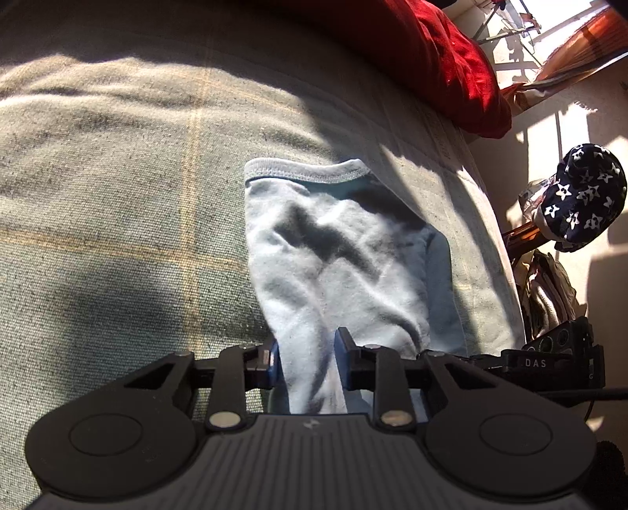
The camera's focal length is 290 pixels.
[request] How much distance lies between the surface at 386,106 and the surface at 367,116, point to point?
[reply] 75 millimeters
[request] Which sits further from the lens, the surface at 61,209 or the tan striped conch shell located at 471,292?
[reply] not in frame
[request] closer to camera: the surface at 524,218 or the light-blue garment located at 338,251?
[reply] the light-blue garment located at 338,251
